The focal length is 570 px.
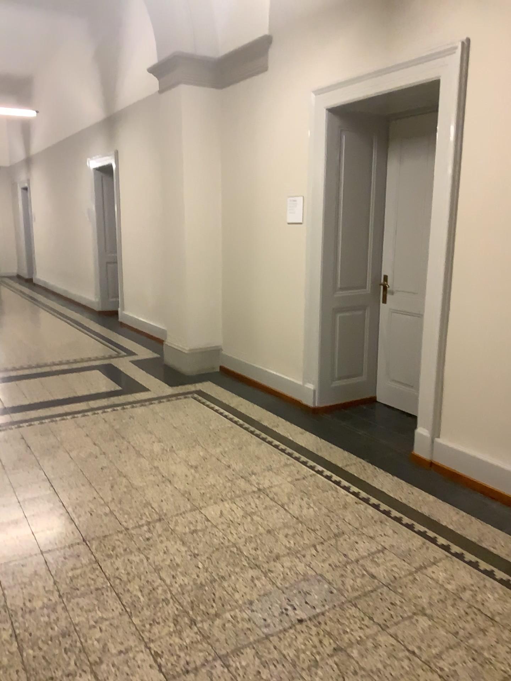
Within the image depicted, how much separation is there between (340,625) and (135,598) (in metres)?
0.82

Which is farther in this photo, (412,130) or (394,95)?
(412,130)

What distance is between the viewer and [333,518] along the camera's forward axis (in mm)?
2938

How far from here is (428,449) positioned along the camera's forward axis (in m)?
3.58

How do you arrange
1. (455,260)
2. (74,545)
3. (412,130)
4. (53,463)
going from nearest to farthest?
(74,545)
(455,260)
(53,463)
(412,130)

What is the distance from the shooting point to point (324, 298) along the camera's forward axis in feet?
14.7

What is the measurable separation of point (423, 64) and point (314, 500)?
260 cm

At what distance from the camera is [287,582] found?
7.93 feet

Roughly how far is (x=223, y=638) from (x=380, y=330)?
3.11m

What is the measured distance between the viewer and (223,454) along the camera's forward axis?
3752 millimetres

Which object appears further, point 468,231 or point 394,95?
point 394,95

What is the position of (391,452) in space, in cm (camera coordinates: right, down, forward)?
(91, 79, 376)

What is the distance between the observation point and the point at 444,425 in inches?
138

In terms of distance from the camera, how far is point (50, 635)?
6.88 feet

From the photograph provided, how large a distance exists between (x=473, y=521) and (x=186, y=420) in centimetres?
225

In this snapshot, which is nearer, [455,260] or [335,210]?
[455,260]

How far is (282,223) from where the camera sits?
188 inches

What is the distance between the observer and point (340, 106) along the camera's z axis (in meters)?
4.11

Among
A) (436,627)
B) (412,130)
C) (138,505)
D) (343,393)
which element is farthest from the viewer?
(343,393)

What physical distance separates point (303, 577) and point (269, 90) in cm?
398

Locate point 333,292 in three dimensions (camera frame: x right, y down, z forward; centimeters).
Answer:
(62, -32, 452)

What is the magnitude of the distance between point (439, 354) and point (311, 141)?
1916 mm

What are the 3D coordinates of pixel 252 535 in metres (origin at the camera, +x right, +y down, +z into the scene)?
(-0.01, 0.99, 2.78)
